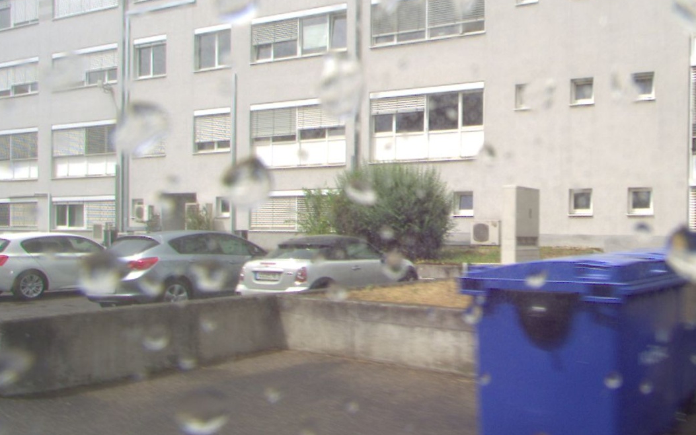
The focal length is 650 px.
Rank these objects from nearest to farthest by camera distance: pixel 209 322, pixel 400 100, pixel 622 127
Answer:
pixel 209 322 < pixel 622 127 < pixel 400 100

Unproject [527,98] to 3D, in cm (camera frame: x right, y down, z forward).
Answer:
(540, -347, 1901)

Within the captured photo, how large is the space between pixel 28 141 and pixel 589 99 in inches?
1029

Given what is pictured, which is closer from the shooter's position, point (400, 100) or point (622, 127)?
point (622, 127)

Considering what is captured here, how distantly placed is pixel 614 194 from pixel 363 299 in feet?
40.4

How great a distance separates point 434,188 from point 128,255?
764 centimetres

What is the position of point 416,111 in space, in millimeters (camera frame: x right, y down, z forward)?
(2775, -4062, 25803)

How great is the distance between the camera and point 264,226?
24675mm

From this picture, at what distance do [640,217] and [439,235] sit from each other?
5.86m

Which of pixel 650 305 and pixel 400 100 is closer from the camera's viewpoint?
pixel 650 305

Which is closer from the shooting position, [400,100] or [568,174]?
[568,174]

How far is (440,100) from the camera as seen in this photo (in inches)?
962

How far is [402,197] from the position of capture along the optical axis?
15.7 meters

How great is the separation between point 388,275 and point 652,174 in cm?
914

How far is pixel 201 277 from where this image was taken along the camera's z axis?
40.9 ft

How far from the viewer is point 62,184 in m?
31.4

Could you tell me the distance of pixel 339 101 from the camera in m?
22.9

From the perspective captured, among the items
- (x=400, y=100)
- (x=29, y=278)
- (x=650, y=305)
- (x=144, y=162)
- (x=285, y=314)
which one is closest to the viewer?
(x=650, y=305)

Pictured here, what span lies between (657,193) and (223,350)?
43.9 feet

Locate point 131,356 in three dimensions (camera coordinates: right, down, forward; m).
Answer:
(-2.12, 1.35, 6.93)

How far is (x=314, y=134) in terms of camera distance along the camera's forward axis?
1138 inches

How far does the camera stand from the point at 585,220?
58.2ft

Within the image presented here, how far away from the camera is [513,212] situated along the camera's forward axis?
12516 millimetres
